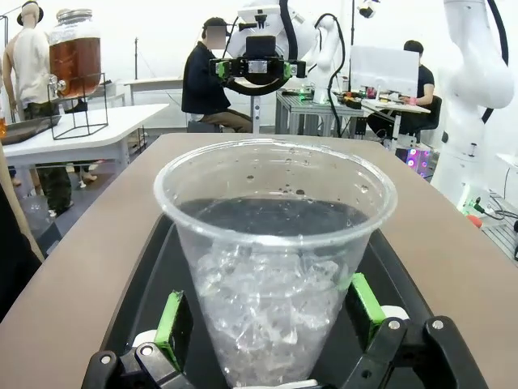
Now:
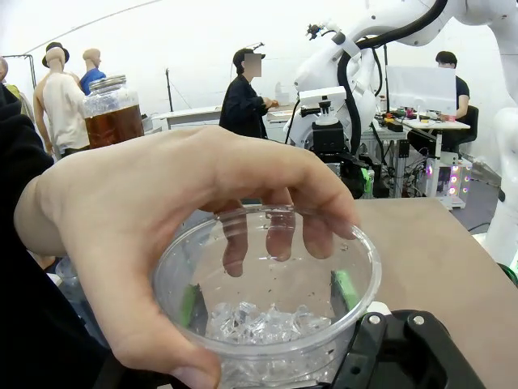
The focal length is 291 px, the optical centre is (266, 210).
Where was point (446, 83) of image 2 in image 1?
[408, 65]
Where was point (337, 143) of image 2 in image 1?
[268, 49]
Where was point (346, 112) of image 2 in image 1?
[284, 37]
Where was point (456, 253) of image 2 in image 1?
[392, 176]
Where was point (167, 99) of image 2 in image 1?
[133, 67]
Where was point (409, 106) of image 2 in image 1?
[369, 86]
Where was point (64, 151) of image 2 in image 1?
[27, 106]
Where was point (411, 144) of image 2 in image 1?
[369, 124]
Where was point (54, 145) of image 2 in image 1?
[18, 101]
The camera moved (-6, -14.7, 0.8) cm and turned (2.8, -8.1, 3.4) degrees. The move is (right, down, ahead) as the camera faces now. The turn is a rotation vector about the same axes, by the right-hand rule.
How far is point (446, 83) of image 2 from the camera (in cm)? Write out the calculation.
Same point in image 1: (408, 65)
Lens distortion: too large to triangulate
Depth ≈ 178.0 cm
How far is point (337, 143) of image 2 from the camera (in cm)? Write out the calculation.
Same point in image 1: (268, 49)
Lens distortion: too large to triangulate
Depth ≈ 44.8 cm
